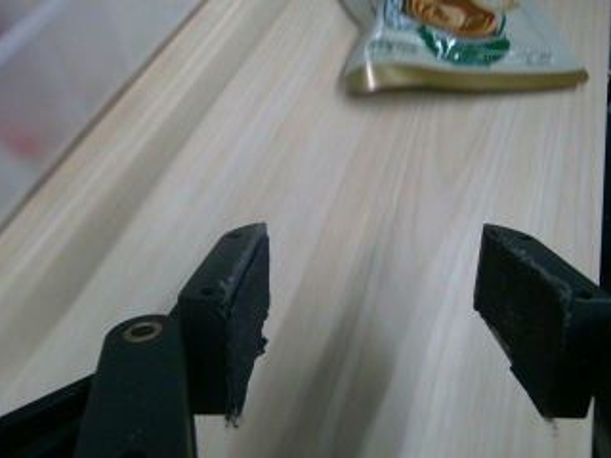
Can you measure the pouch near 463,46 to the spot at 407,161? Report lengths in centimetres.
6.9 cm
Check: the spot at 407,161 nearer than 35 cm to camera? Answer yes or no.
yes
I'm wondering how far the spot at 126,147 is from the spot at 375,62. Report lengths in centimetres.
10.1 cm
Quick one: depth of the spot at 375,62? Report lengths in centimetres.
16.7 cm
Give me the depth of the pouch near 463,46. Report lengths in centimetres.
18.4 cm
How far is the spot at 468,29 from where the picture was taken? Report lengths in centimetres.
19.2 cm
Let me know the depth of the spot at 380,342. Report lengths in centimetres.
13.1 cm
